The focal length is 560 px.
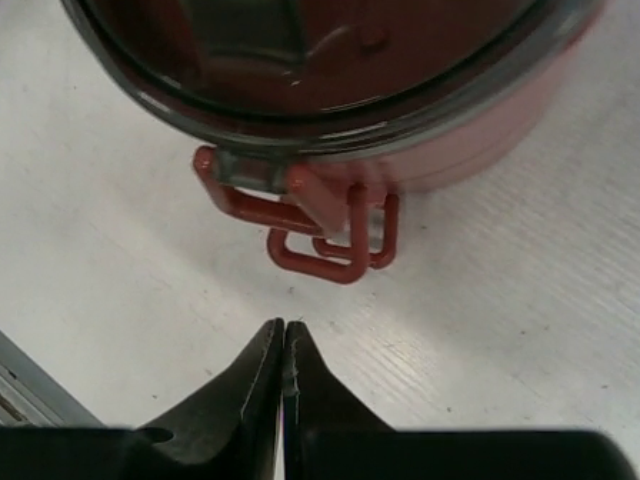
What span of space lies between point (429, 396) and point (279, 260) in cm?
11.0

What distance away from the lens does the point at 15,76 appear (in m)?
0.329

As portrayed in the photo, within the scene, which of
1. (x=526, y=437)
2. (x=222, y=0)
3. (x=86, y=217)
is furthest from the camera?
(x=86, y=217)

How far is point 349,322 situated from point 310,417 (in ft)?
0.635

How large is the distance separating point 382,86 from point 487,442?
9.6cm

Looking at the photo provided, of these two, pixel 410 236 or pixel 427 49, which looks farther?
pixel 410 236

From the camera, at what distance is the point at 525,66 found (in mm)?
112

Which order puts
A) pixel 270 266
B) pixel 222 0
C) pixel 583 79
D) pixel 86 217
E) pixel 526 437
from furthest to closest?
pixel 86 217 > pixel 270 266 > pixel 583 79 > pixel 222 0 > pixel 526 437

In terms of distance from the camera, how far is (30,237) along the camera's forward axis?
0.329 meters

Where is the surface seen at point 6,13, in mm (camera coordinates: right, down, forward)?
(-184, -133, 329)

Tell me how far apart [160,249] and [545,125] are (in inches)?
7.90

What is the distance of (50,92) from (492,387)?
288mm

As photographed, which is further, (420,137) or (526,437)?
(420,137)

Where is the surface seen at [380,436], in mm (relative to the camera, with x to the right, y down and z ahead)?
(4, 12, 33)

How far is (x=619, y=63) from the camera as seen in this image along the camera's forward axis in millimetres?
240

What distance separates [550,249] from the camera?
248 millimetres

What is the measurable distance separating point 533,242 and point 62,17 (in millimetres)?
280

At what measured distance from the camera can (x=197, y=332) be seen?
0.978 feet

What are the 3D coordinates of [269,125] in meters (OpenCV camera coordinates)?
(-0.011, -0.025, 0.123)

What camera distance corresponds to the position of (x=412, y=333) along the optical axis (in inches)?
10.46

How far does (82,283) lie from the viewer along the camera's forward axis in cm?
31.9

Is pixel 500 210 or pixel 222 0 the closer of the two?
pixel 222 0

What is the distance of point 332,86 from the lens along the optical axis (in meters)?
0.121
